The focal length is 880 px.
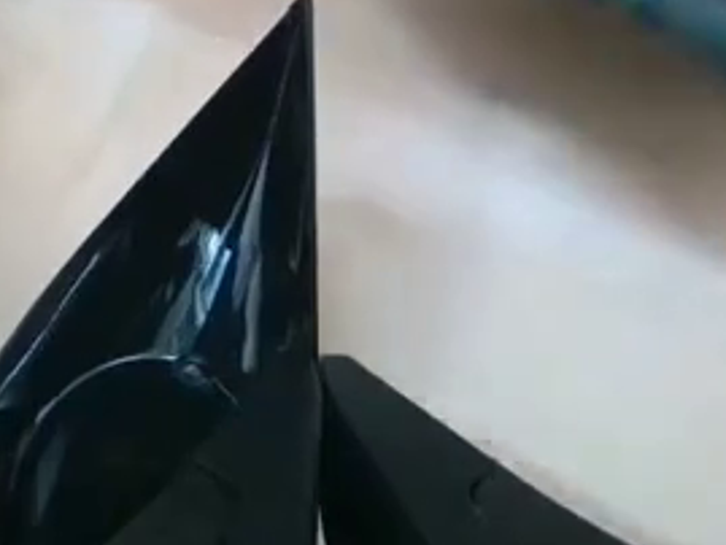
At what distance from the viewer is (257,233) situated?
0.118 metres

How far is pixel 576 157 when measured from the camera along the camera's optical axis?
5.68 inches

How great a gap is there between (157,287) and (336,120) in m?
0.049

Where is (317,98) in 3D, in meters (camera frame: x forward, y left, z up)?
(0.150, 0.008, 0.030)

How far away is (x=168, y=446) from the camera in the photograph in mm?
114

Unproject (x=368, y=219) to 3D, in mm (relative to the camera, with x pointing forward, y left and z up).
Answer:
(149, 0, 9)

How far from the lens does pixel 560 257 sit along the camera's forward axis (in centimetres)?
14.4

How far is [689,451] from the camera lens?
0.462ft

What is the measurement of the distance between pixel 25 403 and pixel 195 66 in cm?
6.9

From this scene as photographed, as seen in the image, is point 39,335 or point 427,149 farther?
point 427,149

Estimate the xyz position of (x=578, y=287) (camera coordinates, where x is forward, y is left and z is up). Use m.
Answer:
(0.144, -0.033, -0.002)

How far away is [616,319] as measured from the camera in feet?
0.468

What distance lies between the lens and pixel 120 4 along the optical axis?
0.156 metres

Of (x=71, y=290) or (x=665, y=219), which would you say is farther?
(x=665, y=219)

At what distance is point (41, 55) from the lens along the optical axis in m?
0.159

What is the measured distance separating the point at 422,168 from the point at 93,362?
63 mm

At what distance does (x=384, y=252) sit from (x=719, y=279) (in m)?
0.050

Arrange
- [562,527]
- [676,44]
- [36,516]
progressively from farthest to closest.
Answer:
1. [676,44]
2. [36,516]
3. [562,527]

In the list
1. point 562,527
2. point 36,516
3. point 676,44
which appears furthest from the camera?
point 676,44

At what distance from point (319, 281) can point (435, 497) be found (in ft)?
0.264

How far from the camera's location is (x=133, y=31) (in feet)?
0.512

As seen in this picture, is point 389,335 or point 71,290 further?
point 389,335

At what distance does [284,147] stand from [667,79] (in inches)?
2.45
